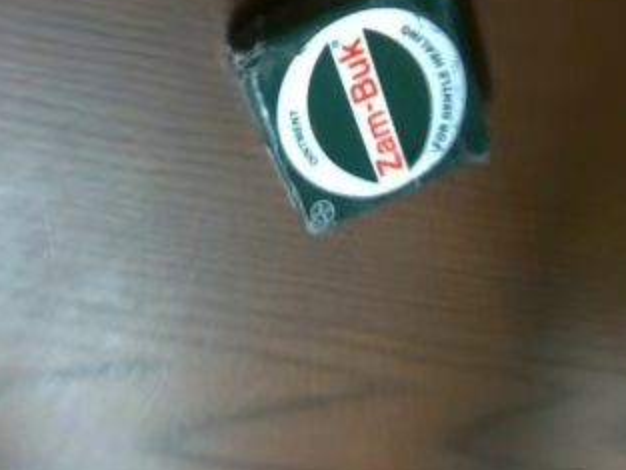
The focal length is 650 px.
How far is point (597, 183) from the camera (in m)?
0.25
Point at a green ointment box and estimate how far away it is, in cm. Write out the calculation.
Pixel: (353, 59)
Edges: (265, 133), (466, 48)
Size in the image = sqrt((466 - 265)^2 + (133 - 48)^2) = 218 px
True size: about 6.1 cm
Depth = focal length * true size / size in the image = 650 * 6.1 / 218 = 18.2 cm
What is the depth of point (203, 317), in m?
0.25
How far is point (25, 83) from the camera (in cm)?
19.1
